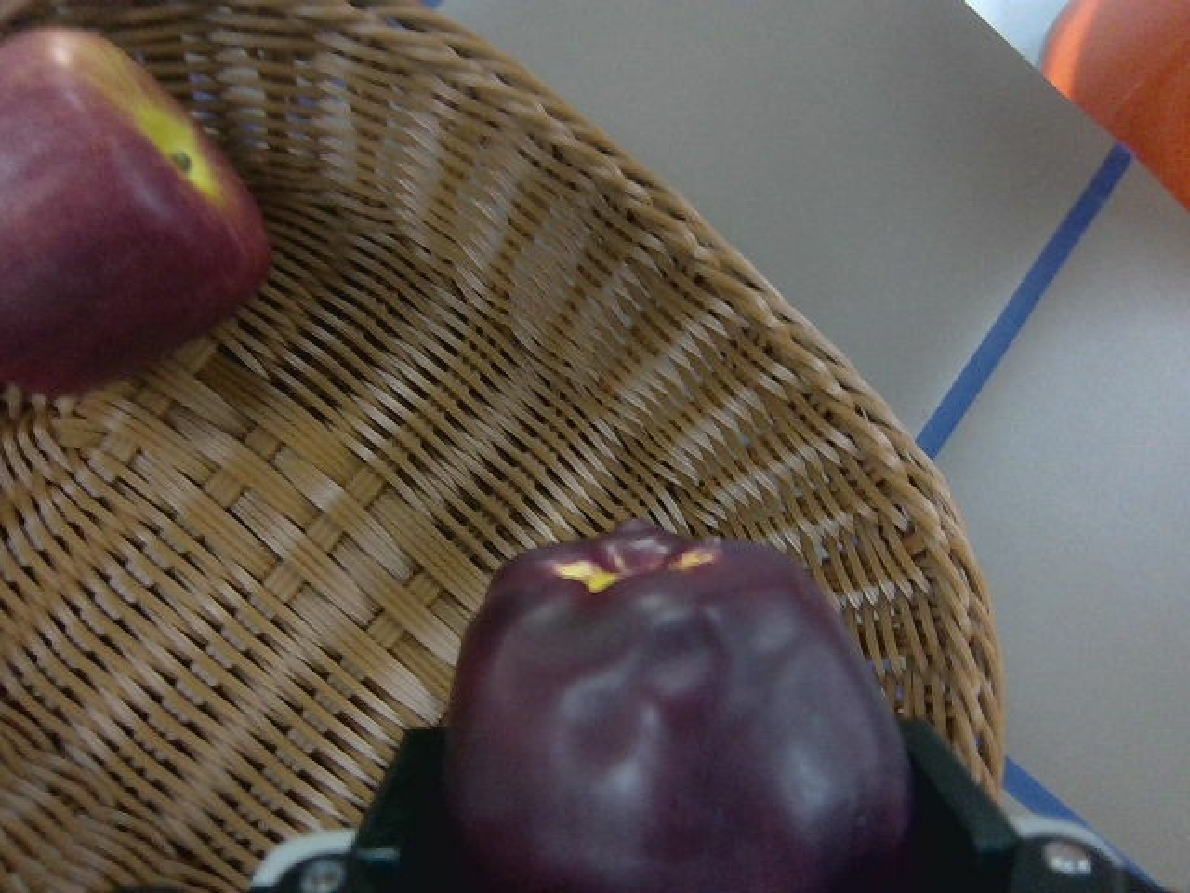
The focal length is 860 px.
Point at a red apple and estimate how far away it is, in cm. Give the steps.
Location: (134, 240)
Endpoints: (135, 62), (135, 371)
Span in the image = 371 - 62 = 309 px
Real span ≈ 7.1 cm
Depth = focal length * real span / span in the image = 860 * 7.1 / 309 = 19.8 cm
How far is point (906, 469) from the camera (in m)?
0.239
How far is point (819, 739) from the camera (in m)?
0.130
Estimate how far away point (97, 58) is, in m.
0.188
